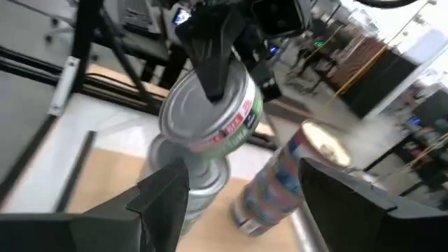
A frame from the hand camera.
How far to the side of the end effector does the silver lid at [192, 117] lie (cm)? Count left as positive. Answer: 3.9
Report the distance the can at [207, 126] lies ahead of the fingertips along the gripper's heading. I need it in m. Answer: 0.056
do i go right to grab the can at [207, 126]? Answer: No.
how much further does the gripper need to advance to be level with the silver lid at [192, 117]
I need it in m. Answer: 0.073
